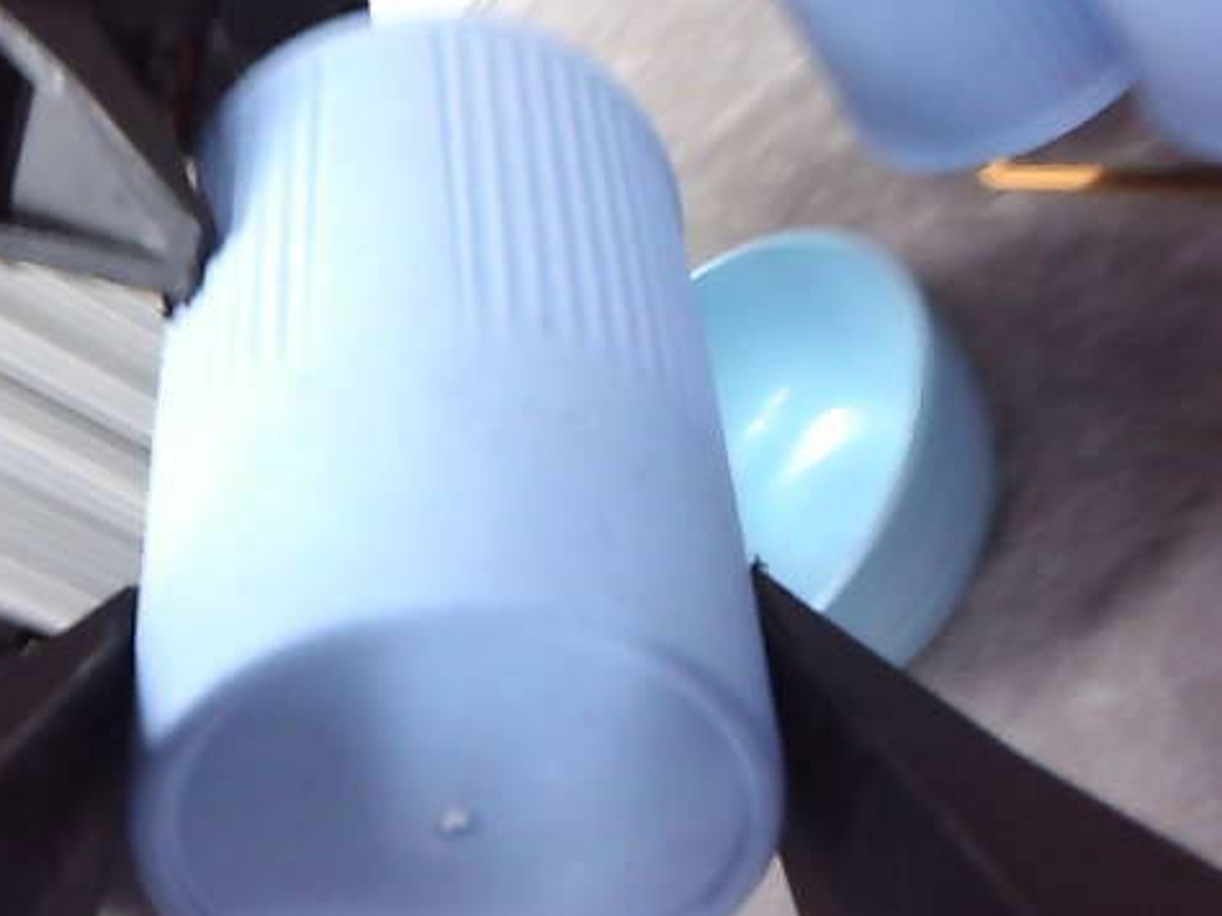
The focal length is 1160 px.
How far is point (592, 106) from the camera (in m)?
0.132
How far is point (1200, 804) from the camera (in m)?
0.199
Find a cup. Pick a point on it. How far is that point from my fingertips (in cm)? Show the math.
Where the fingertips would meet: pixel (449, 622), depth ≈ 12.3 cm
Cup: pixel (446, 582), depth ≈ 8.9 cm
Forward = object depth − fingertip depth = 8.9 − 12.3 = -3.4 cm
Right of the fingertips ≈ -0.1 cm
Down from the fingertips ≈ -1.1 cm
Distance = √(forward² + right² + down²) = √((-3.4)² + (-0.1)² + (-1.1)²) = 3.6 cm
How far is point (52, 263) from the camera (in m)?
0.159
